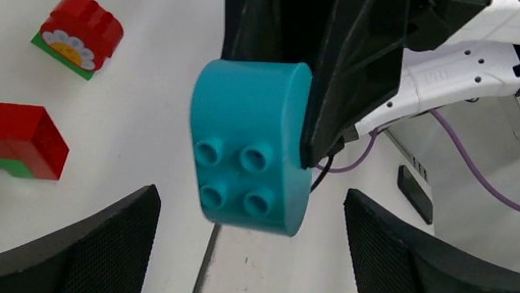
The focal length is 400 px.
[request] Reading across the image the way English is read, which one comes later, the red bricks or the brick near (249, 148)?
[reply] The brick
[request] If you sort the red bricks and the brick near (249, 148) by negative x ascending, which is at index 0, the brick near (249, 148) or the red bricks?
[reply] The brick
